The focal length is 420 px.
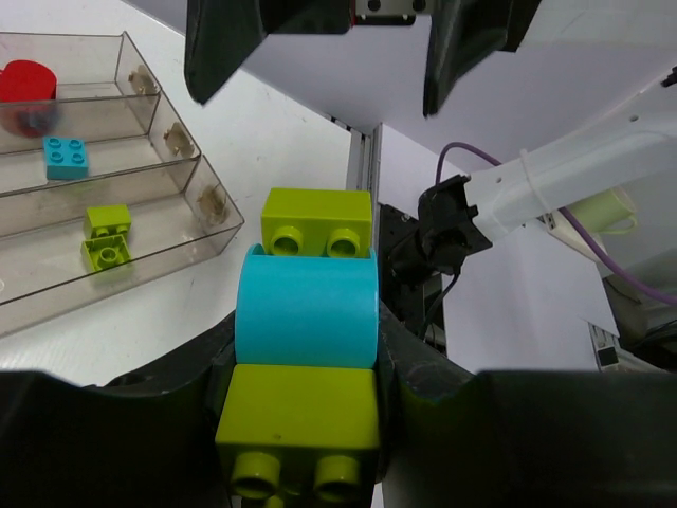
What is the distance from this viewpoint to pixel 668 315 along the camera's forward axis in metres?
2.144

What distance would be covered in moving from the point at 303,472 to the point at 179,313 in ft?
1.073

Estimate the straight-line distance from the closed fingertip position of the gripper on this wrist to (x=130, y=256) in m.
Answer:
0.267

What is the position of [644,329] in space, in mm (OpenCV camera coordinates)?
(1615, 368, 2110)

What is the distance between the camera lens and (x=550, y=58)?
604 mm

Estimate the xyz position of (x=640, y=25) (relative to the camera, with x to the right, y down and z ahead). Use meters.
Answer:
(0.199, -0.149, 0.264)

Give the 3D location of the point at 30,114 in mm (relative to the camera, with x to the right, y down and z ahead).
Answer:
(-252, -120, 344)

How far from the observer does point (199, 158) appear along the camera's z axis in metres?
0.397

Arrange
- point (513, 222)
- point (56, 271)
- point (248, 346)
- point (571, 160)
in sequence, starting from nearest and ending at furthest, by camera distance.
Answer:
1. point (248, 346)
2. point (56, 271)
3. point (571, 160)
4. point (513, 222)

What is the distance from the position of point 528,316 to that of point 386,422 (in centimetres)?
68.2

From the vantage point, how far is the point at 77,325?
0.332 meters

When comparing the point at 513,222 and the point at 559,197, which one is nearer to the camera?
the point at 559,197

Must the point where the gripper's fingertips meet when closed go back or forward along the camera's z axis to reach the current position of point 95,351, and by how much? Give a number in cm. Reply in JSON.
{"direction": "forward", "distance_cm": 18.0}

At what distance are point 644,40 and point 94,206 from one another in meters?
0.440

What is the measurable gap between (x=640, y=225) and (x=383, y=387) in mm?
1215

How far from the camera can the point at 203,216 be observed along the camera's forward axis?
41.7cm

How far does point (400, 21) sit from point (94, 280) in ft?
0.890

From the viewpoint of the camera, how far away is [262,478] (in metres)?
0.076

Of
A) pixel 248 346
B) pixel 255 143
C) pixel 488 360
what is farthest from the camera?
pixel 488 360

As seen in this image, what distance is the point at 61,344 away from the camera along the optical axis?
0.320 metres

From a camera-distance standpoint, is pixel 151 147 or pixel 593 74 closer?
pixel 151 147

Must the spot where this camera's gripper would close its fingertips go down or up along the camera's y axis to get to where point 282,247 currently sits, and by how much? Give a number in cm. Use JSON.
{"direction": "up", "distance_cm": 2.0}

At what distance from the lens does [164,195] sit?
1.390 ft

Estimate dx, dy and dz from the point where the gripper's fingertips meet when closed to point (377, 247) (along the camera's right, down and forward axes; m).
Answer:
(0.068, -0.031, 0.409)

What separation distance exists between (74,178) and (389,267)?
0.362 m

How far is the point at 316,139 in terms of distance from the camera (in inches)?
23.88
